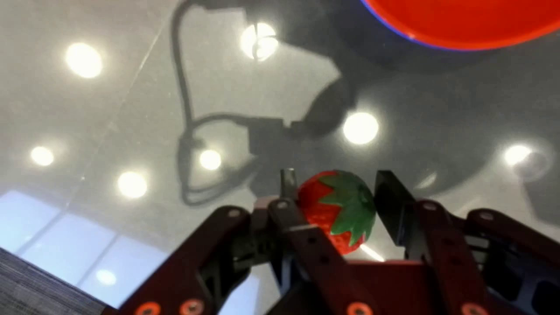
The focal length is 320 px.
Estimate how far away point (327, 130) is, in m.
0.24
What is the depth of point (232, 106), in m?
0.24
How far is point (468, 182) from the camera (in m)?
0.24
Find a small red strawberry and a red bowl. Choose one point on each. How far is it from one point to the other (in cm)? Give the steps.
Small red strawberry: at (335, 204), depth ~ 15.0 cm
Red bowl: at (449, 24), depth ~ 16.6 cm
Difference across the image ~ 10.9 cm
Depth difference = 16.6 - 15.0 = 1.6 cm
Total distance = sqrt(difference across the image**2 + depth difference**2) = sqrt(10.9**2 + 1.6**2) = 11.0 cm
